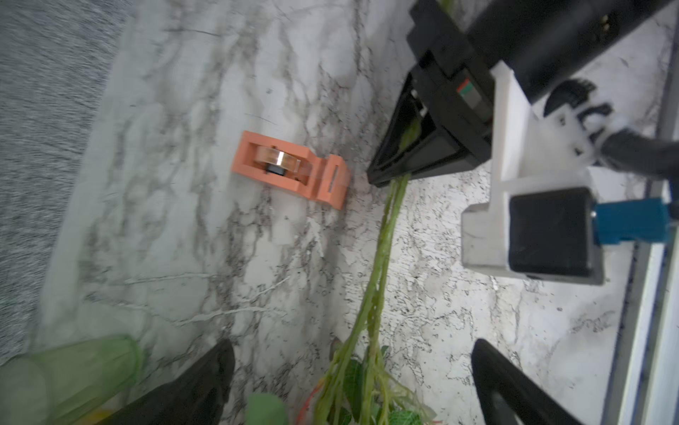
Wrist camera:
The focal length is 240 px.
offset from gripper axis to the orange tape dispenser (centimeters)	6.5 to the left, then 2.8 up
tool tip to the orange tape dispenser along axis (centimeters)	16.4
